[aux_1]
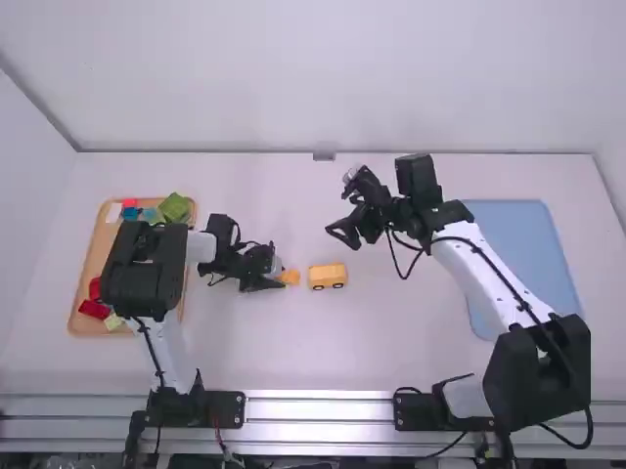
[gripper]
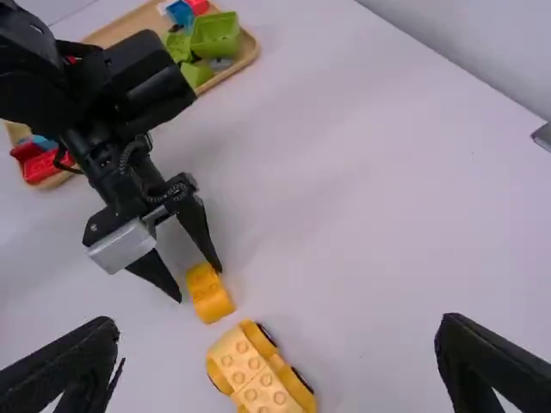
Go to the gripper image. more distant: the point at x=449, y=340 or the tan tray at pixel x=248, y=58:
the tan tray at pixel x=248, y=58
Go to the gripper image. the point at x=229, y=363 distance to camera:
10.6 inches
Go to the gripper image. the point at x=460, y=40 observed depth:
16.9 inches
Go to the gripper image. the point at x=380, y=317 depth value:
12.0 inches
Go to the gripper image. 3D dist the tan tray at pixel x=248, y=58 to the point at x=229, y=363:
15.8 inches
